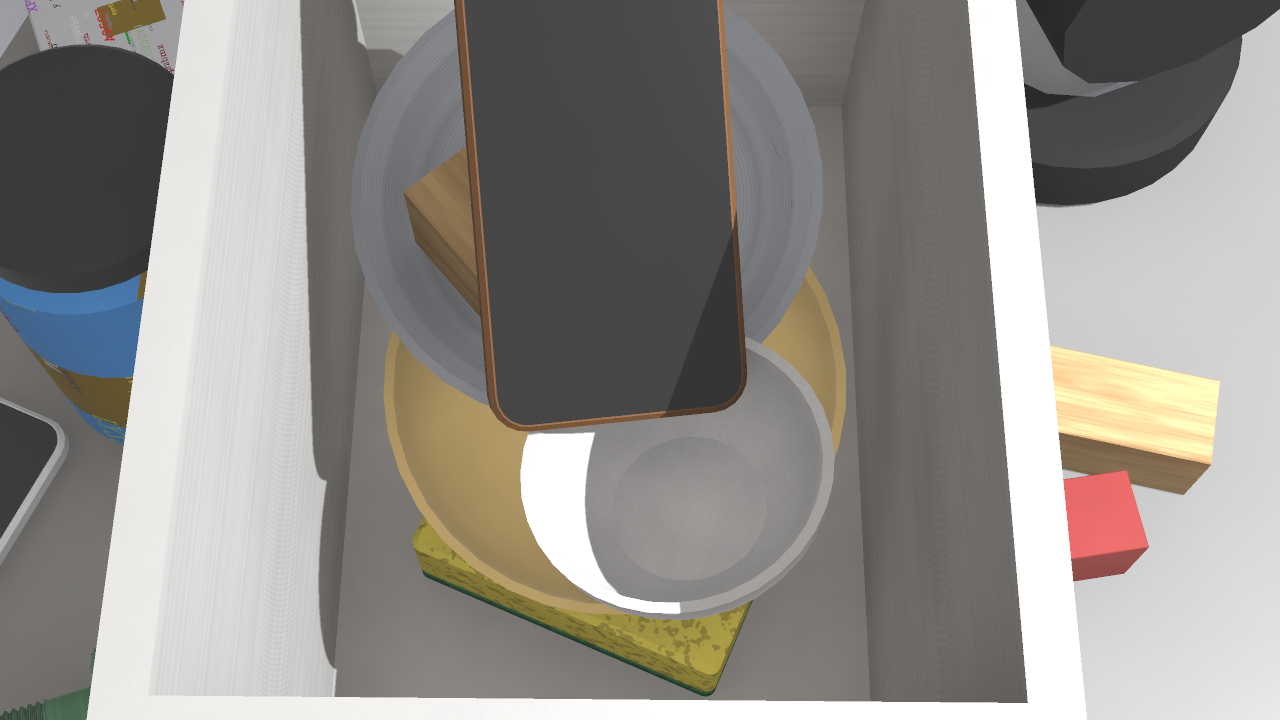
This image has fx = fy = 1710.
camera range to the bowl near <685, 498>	48 cm.
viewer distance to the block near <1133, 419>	57 cm.
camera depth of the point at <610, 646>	55 cm.
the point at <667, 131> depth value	46 cm.
